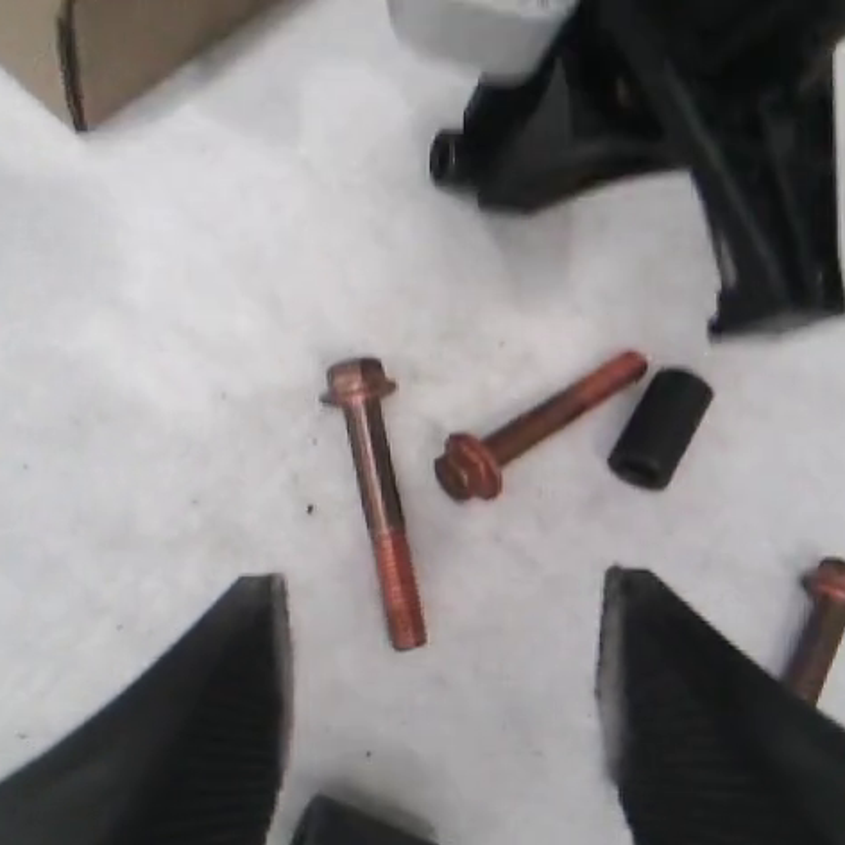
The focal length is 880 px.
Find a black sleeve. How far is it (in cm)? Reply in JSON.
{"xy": [659, 425], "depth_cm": 22.8}
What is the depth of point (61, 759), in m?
0.07
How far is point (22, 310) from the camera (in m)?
0.20
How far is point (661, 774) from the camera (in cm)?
9.4
